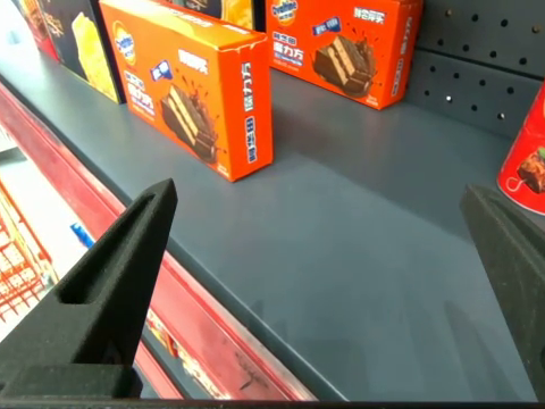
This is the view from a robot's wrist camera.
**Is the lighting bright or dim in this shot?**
Bright, washed out at the left

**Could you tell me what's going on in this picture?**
A black two-fingered gripper is reaching over a dark grey store shelf that holds orange snack boxes and a red can at the right edge.

**What is the depth value of the surface at 307,335?**
About 19.5 centimetres.

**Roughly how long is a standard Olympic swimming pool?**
50 metres

**What's the distance from my viewpoint to the surface at 333,110?**
About 38.2 centimetres.

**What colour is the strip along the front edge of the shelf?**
Red

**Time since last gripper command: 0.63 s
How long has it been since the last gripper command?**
It has been 0.63 seconds since the last gripper command.

**camera to the grey shelf board near 365,250 distance pls**
About 24.3 centimetres.

